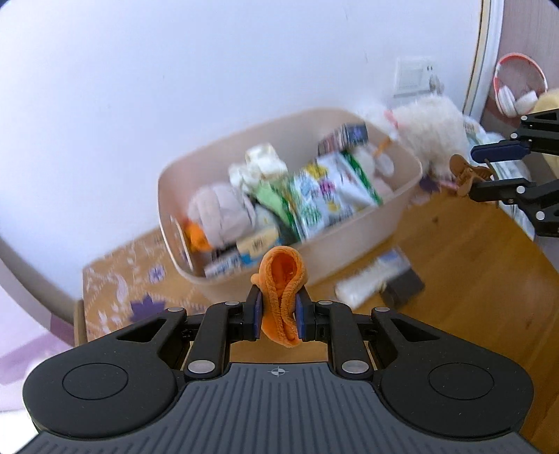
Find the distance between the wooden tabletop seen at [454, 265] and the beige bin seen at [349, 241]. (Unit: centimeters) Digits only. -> 21.2
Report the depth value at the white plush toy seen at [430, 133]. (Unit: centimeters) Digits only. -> 35.6
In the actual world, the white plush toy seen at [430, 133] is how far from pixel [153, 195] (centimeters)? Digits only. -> 47.6
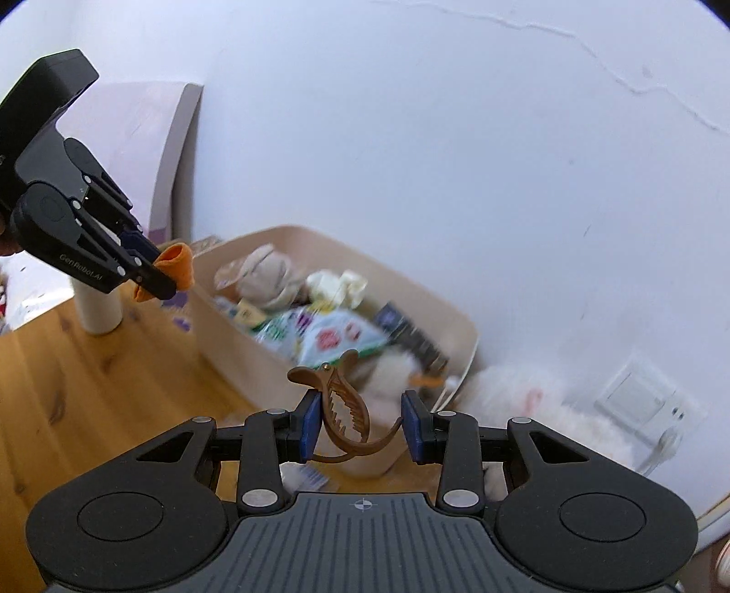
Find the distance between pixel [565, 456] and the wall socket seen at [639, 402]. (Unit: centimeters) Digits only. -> 39.2
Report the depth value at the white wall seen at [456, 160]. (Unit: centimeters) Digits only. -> 33.9
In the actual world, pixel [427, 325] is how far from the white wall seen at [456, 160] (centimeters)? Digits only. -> 19.8
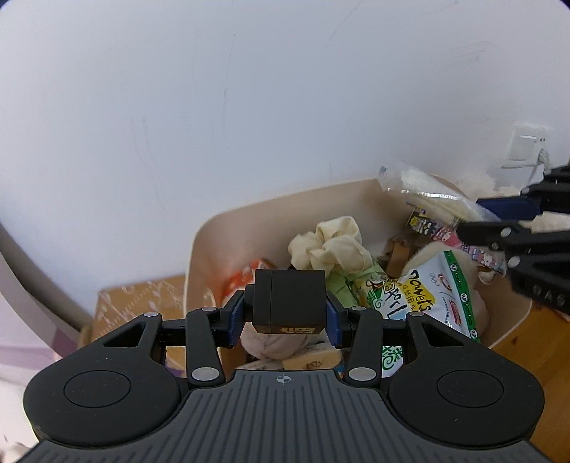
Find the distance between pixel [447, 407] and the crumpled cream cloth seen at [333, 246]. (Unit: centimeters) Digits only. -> 19.3
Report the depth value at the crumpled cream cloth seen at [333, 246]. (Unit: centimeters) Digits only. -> 23.3
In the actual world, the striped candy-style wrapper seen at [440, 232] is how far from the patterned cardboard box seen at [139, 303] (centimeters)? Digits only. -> 39.3
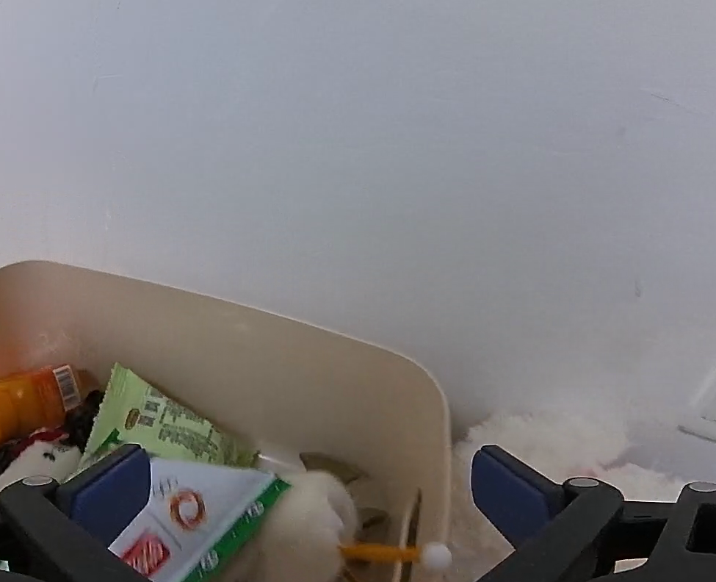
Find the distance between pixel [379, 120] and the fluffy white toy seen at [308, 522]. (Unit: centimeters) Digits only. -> 19.8
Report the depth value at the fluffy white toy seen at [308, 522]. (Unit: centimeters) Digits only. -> 22.0
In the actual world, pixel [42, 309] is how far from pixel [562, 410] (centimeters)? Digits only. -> 36.6
